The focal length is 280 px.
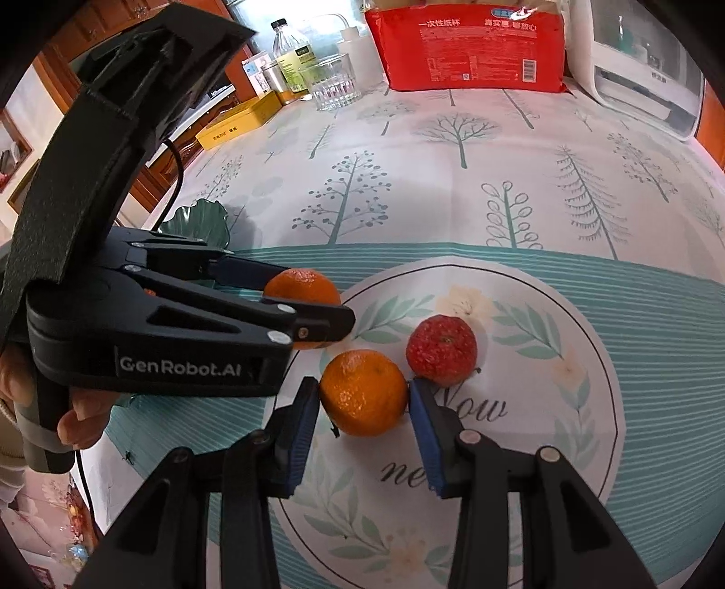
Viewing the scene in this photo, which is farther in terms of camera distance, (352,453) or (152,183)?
(152,183)

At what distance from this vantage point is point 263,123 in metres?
0.418

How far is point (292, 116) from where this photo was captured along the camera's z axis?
1.280ft

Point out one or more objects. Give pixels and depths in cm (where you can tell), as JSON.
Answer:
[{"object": "large orange", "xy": [302, 283], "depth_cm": 14.1}, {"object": "smaller orange", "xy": [363, 394], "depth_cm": 10.5}, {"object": "plate", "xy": [567, 408], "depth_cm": 10.5}, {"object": "yellow box", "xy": [240, 120], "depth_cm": 40.3}, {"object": "red fruit", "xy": [442, 349], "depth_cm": 11.4}, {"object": "glass", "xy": [335, 82]}]

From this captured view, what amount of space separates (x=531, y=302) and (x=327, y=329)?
11.3cm

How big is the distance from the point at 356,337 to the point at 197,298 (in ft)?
0.308

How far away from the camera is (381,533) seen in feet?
0.340

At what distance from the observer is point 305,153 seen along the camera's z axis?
28.7cm

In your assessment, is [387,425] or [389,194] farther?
[389,194]

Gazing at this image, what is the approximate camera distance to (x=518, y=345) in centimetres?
12.8

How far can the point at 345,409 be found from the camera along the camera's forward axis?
0.345 feet

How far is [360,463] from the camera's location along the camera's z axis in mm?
124

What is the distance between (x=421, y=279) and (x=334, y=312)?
0.061 m

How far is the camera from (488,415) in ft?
0.386

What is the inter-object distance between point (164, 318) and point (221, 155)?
491mm

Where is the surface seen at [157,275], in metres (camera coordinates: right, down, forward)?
(-0.073, -0.013, 0.077)

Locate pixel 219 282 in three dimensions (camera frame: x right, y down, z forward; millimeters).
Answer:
(-85, -17, 146)

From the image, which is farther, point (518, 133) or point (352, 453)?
point (518, 133)
